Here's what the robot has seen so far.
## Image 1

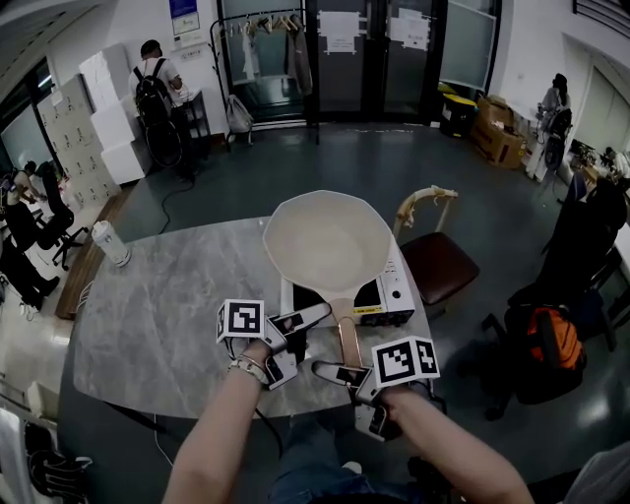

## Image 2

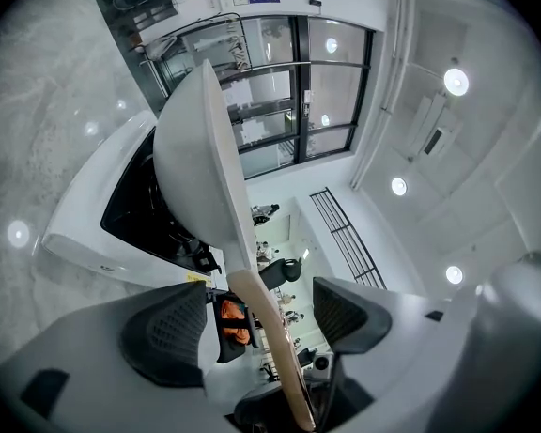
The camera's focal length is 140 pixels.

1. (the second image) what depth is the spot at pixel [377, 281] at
3.01 m
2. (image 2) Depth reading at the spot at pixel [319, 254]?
3.84 m
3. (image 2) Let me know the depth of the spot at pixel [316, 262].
4.19 m
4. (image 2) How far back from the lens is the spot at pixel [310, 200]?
4.40 m
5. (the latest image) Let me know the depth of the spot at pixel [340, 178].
4.30 m
